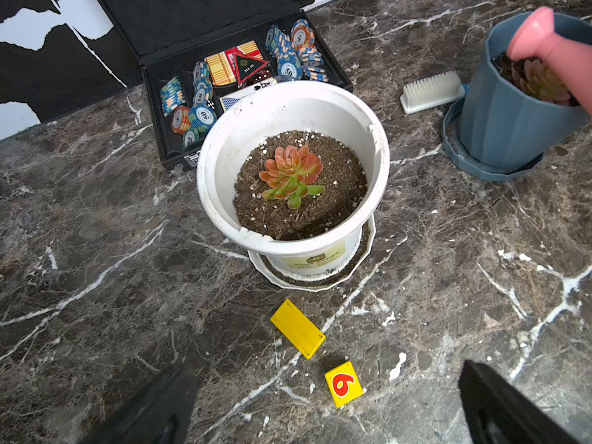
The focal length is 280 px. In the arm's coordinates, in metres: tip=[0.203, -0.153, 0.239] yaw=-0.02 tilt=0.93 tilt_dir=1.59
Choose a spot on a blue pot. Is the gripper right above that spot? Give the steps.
Blue pot: pixel (503, 117)
Going straight down, the gripper lands at: (336, 368)
Error right in the image ~ 0.184 m
Error up in the image ~ 0.222 m
Image right, in the arm's axes = (cos(yaw), sin(yaw)) = (cos(-0.02), sin(-0.02)) = (1.000, -0.020)
Image up, in the arm's axes = (-sin(yaw), cos(yaw)) = (0.020, 1.000)
Move = error right * image right + error up * image up = 0.184 * (1.000, -0.020) + 0.222 * (0.020, 1.000) = (0.188, 0.218) m
Target = tip + move = (0.203, -0.153) + (0.188, 0.218) = (0.391, 0.065) m
Length of the move = sqrt(0.188**2 + 0.218**2) = 0.288 m
Lined up (within 0.02 m)? 0.288 >= 0.02, so no
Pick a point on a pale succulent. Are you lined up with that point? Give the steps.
Pale succulent: pixel (541, 80)
Going straight down, the gripper lands at: (336, 368)
Error right in the image ~ 0.229 m
Error up in the image ~ 0.260 m
Image right, in the arm's axes = (cos(yaw), sin(yaw)) = (cos(-0.02), sin(-0.02)) = (1.000, -0.020)
Image up, in the arm's axes = (-sin(yaw), cos(yaw)) = (0.020, 1.000)
Move = error right * image right + error up * image up = 0.229 * (1.000, -0.020) + 0.260 * (0.020, 1.000) = (0.234, 0.255) m
Target = tip + move = (0.203, -0.153) + (0.234, 0.255) = (0.437, 0.102) m
Length of the move = sqrt(0.234**2 + 0.255**2) = 0.346 m
Lined up (within 0.02 m)? 0.346 >= 0.02, so no
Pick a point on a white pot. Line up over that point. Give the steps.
White pot: pixel (219, 168)
Going straight down, the gripper lands at: (336, 368)
Error right in the image ~ -0.101 m
Error up in the image ~ 0.154 m
Image right, in the arm's axes = (cos(yaw), sin(yaw)) = (cos(-0.02), sin(-0.02)) = (1.000, -0.020)
Image up, in the arm's axes = (-sin(yaw), cos(yaw)) = (0.020, 1.000)
Move = error right * image right + error up * image up = -0.101 * (1.000, -0.020) + 0.154 * (0.020, 1.000) = (-0.098, 0.156) m
Target = tip + move = (0.203, -0.153) + (-0.098, 0.156) = (0.105, 0.003) m
Length of the move = sqrt((-0.098)**2 + 0.156**2) = 0.184 m
Lined up already (within 0.02 m)? 0.184 >= 0.02, so no
